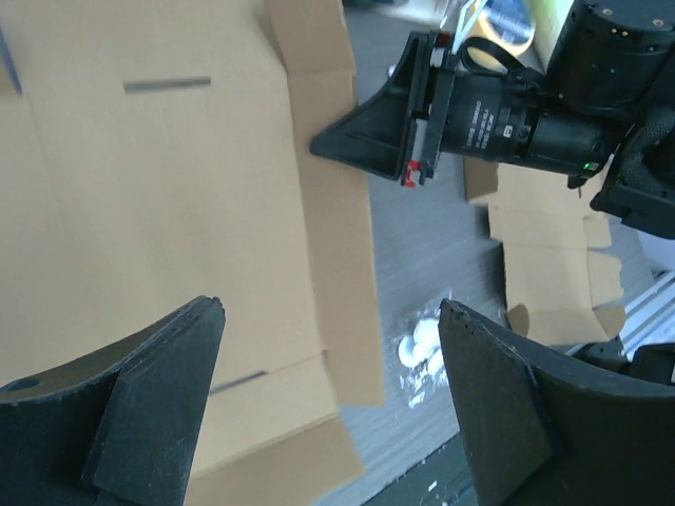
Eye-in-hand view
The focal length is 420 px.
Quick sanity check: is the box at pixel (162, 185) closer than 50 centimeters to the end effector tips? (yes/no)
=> Yes.
